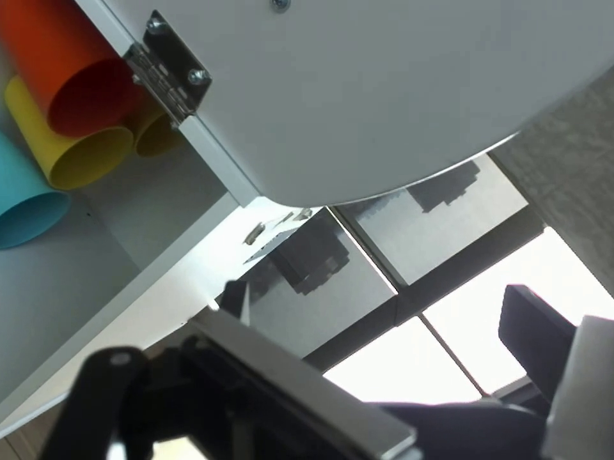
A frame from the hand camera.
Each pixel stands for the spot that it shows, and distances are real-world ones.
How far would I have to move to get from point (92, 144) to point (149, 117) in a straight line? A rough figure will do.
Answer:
roughly 5 cm
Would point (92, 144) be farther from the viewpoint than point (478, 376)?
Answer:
nope
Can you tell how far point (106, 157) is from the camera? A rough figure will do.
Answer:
roughly 39 cm
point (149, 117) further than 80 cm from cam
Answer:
nope
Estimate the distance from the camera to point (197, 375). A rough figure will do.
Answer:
roughly 10 cm
